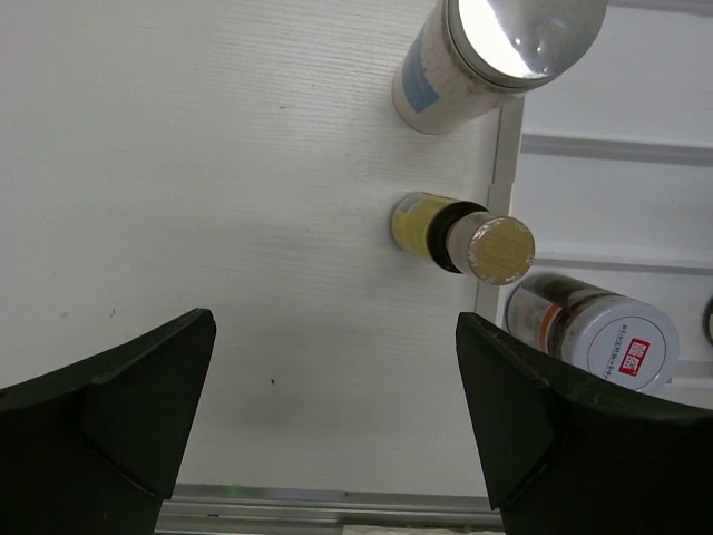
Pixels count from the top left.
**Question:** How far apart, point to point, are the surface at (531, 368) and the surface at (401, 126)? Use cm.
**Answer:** 24.7 centimetres

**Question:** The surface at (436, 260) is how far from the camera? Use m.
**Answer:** 0.221 metres

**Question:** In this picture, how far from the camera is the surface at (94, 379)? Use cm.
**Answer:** 8.6 centimetres

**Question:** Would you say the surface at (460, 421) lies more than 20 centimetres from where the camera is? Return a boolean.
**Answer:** true

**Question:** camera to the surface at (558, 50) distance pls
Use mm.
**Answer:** 162 millimetres

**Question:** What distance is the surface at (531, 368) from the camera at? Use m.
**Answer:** 0.093 metres

